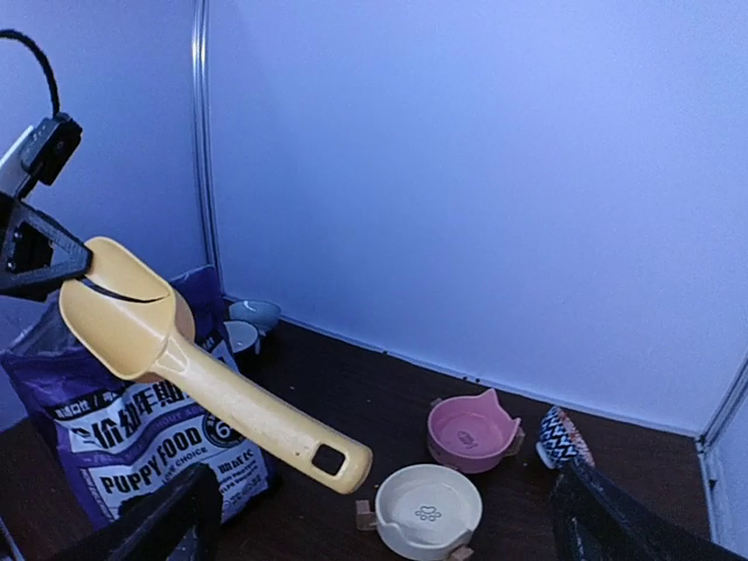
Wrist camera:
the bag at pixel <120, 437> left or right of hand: Left
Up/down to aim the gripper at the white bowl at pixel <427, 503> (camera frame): Down
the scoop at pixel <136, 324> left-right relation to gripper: Left
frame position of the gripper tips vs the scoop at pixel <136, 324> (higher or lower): Lower
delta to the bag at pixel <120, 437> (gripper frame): 23.0 cm left, 15.4 cm down, 13.5 cm forward
